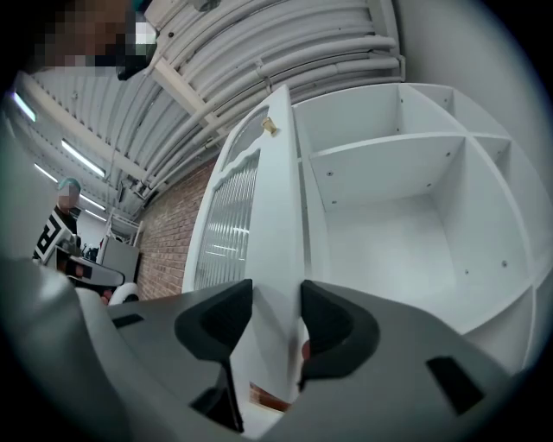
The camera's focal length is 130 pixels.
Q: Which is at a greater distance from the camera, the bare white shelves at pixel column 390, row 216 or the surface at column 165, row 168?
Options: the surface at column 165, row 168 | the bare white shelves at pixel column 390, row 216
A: the surface at column 165, row 168
